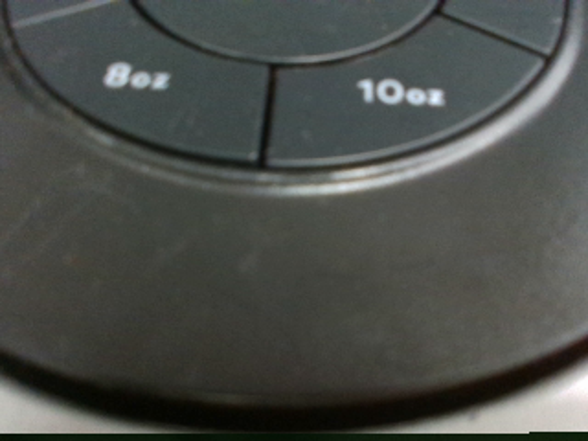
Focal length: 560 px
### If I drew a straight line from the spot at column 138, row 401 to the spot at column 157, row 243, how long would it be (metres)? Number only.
0.013

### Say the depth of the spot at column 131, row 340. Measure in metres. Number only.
0.042

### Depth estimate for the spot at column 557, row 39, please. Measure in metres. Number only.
0.061

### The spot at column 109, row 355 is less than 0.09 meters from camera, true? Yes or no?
Yes

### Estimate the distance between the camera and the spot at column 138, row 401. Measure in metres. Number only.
0.040

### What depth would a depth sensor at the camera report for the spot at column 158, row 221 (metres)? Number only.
0.048

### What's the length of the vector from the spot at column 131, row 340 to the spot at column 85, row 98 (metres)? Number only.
0.026

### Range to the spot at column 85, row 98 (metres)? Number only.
0.055

